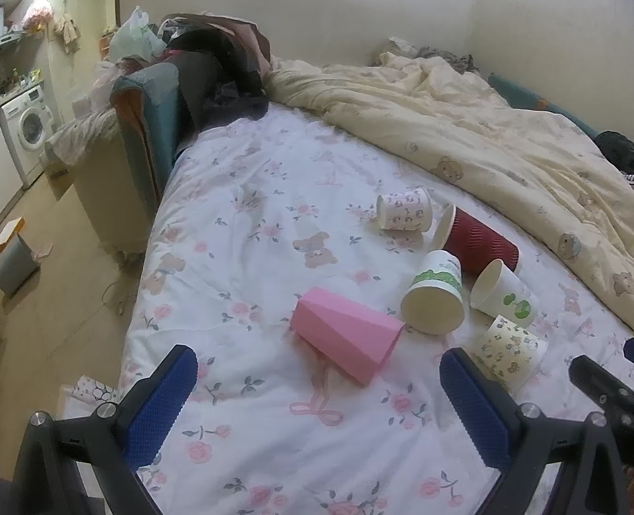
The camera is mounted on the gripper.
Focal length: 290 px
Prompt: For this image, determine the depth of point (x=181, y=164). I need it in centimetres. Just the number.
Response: 48.4

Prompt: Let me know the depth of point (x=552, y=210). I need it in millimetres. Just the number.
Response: 401

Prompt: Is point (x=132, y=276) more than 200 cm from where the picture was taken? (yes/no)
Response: no

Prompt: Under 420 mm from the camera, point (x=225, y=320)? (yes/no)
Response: yes

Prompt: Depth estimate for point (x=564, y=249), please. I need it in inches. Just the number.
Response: 14.7

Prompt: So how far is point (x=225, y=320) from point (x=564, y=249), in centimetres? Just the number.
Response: 55.7

